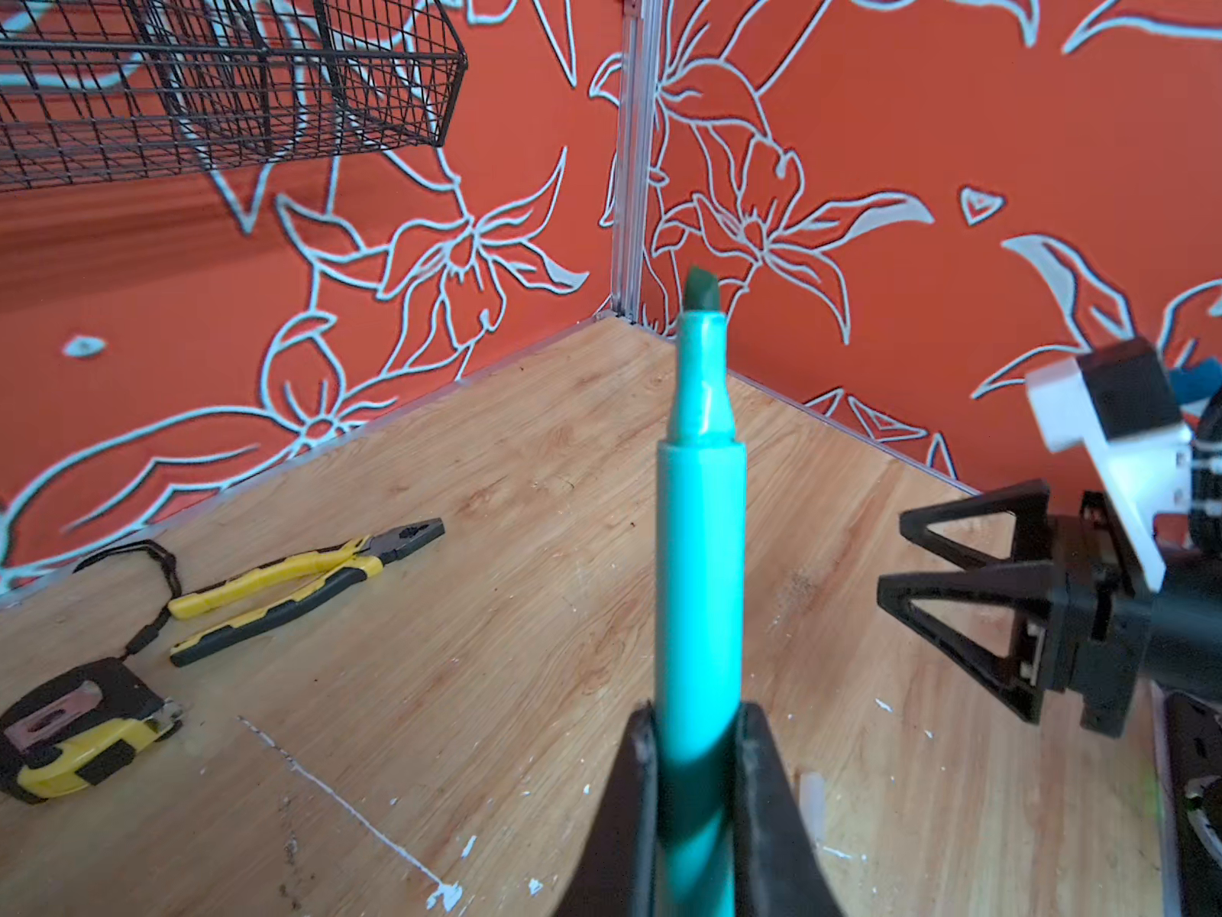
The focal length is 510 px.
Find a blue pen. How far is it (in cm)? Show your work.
Location: (702, 456)
Opposite edges: (657, 592), (742, 593)
Size in the image = √((742 − 657)² + (593 − 592)²) = 85 px
Real size ≈ 1.4 cm
Distance = focal length × real size / size in the image = 510 × 1.4 / 85 = 8.4 cm
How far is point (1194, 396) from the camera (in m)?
0.21
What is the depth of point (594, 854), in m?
0.06
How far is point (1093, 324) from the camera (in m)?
0.52
